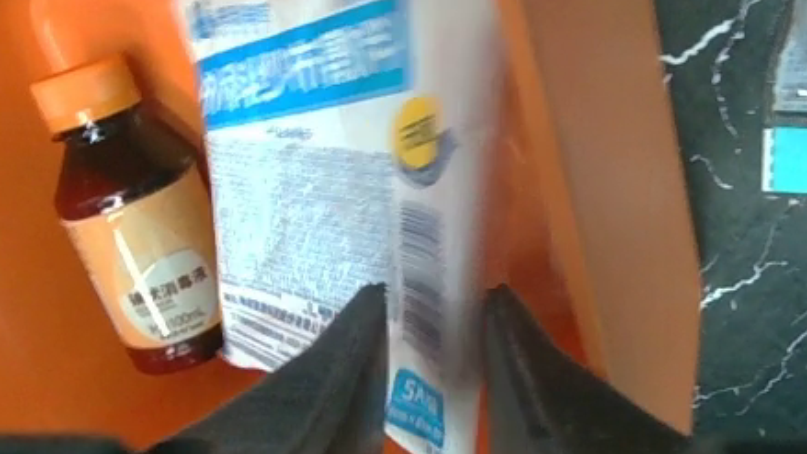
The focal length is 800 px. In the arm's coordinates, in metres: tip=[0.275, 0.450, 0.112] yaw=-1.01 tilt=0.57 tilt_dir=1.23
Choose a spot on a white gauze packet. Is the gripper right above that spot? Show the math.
White gauze packet: at (337, 11)
Going straight down, the gripper lands at: (434, 295)
Gap right in the image ≈ -0.025 m
Gap up in the image ≈ 0.049 m
Image right, in the arm's axes = (cos(yaw), sin(yaw)) = (cos(-1.01), sin(-1.01)) = (0.532, -0.847)
Image up, in the arm's axes = (-sin(yaw), cos(yaw)) = (0.847, 0.532)
Move = gap right × image right + gap up × image up = -0.025 × (0.532, -0.847) + 0.049 × (0.847, 0.532) = (0.028, 0.047) m
Target = tip + move = (0.275, 0.450) + (0.028, 0.047) = (0.303, 0.497) m
Distance to move = √(0.028² + 0.047²) = 0.055 m
Lined up (within 0.02 m)? 0.055 ≥ 0.02, so no
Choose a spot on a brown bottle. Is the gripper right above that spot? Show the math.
Brown bottle: at (131, 203)
Going straight down, the gripper lands at: (434, 295)
Gap right in the image ≈ -0.115 m
Gap up in the image ≈ -0.022 m (as if seen from straight overhead; perspective puts the point's pixel above the landing spot)
Image right, in the arm's axes = (cos(yaw), sin(yaw)) = (cos(-1.01), sin(-1.01)) = (0.532, -0.847)
Image up, in the arm's axes = (-sin(yaw), cos(yaw)) = (0.847, 0.532)
Move = gap right × image right + gap up × image up = -0.115 × (0.532, -0.847) + (-0.022) × (0.847, 0.532) = (-0.080, 0.086) m
Target = tip + move = (0.275, 0.450) + (-0.080, 0.086) = (0.195, 0.536) m
Distance to move = √((-0.080)² + 0.086²) = 0.117 m
Lined up (within 0.02 m)? 0.117 ≥ 0.02, so no
